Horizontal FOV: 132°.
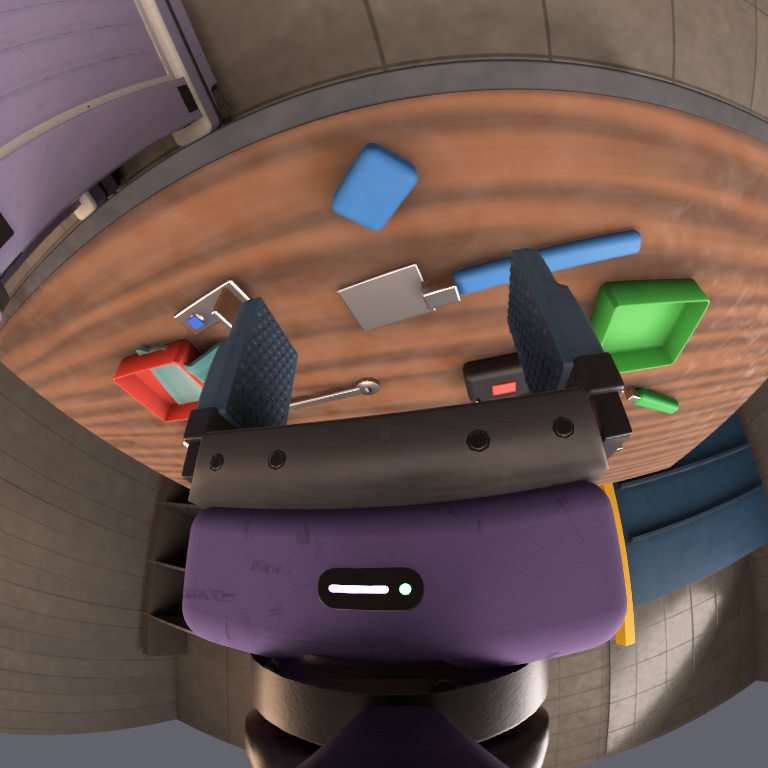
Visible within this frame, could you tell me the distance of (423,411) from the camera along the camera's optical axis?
0.069 meters

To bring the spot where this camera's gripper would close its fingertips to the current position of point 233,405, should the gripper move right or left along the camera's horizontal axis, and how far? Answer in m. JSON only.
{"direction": "left", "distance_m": 0.049}

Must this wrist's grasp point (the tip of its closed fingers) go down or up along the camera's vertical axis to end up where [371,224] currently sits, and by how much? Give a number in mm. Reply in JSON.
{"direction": "up", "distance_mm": 69}

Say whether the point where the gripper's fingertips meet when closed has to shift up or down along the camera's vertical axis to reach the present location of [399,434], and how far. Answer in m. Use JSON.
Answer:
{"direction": "down", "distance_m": 0.041}

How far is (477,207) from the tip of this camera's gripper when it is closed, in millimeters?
135

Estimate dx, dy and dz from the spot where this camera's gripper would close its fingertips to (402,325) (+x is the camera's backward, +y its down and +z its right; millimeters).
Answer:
(-176, -24, 15)

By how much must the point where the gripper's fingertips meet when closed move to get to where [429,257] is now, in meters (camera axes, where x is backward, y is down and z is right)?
(-0.114, -0.067, 0.033)

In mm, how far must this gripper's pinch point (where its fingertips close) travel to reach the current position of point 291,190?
135

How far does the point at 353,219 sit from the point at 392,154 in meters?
0.048

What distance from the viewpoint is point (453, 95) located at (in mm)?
139

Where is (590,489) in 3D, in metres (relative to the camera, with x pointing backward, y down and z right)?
(-0.052, 0.020, 0.038)

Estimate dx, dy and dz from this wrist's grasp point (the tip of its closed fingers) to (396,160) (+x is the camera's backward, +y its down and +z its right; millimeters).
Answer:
(-32, -97, 5)

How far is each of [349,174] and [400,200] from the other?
0.034 m

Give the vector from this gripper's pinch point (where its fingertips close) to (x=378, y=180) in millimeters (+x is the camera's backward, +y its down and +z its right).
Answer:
(-39, -86, -6)

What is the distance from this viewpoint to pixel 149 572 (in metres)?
1.831

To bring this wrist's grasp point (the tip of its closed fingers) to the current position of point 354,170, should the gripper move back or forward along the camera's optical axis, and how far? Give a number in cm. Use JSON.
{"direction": "forward", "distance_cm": 3.5}

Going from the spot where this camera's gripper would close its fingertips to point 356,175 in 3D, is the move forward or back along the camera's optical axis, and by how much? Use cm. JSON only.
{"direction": "forward", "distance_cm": 3.6}

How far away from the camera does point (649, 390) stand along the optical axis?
0.393 metres

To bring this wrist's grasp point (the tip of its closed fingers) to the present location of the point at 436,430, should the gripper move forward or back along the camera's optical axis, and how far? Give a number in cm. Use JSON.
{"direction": "back", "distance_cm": 6.2}

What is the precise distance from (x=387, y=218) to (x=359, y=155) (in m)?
0.044
